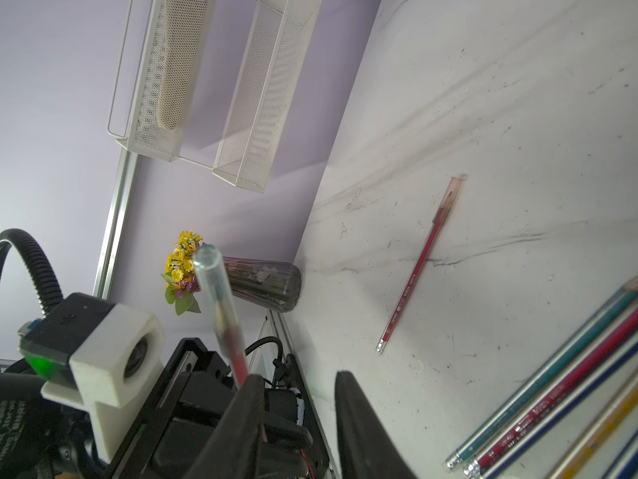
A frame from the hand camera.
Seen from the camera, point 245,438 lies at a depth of 6.9 cm.
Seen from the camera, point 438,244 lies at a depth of 29.0 cm.
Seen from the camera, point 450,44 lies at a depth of 34.3 cm.
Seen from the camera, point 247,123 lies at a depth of 53.3 cm.
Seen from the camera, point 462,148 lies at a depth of 29.1 cm.
